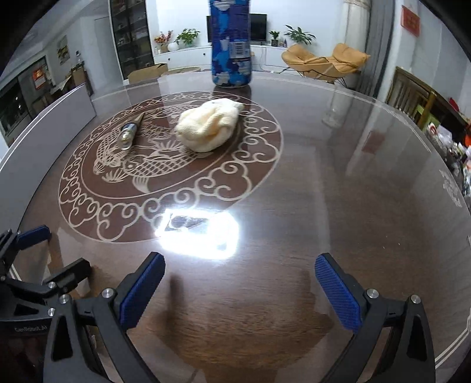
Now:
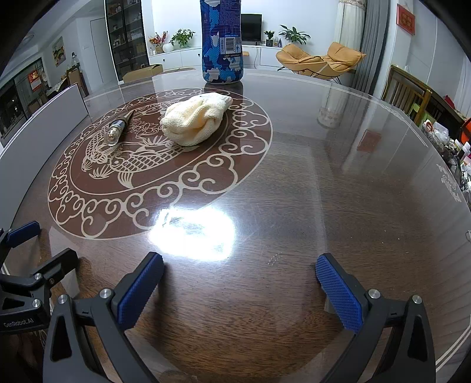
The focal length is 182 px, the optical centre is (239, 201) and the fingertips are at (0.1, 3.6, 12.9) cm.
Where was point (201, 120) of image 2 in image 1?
[216, 127]
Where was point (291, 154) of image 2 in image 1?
[299, 161]
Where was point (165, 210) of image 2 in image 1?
[183, 216]
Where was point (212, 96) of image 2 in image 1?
[225, 103]
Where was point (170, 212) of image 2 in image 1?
[187, 217]
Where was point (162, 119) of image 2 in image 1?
[177, 125]
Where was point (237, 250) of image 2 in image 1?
[252, 254]
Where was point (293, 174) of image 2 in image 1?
[301, 181]
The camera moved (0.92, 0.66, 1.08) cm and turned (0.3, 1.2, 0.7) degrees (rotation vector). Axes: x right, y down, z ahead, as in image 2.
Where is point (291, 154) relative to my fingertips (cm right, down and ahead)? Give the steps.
In image 1: (299, 161)
Lens distortion: small
Without the rotation = (299, 161) rotated by (-0.3, -1.2, -0.7) degrees = (294, 162)
Disparity in y = 162 - 154 = 8 px, too small to triangulate
Depth by eye ~ 18.9 cm
Right of the camera ~ 5.7 cm
Down from the camera ~ -5.1 cm
From the fingertips = (right, down, depth) - fingertips = (5.7, -5.1, 18.9) - (0.1, 3.6, 12.9) = (5.6, -8.7, 6.0) cm
Between the fingers? no
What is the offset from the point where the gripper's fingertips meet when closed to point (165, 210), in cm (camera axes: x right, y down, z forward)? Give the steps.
In image 1: (183, 216)
Lens distortion: too large to triangulate
Depth by eye ~ 14.4 cm
Right of the camera ~ -6.2 cm
Down from the camera ~ 0.7 cm
From the fingertips = (right, down, depth) - fingertips = (-6.2, 0.7, 14.4) - (0.1, 3.6, 12.9) = (-6.3, -2.9, 1.5) cm
Between the fingers? no
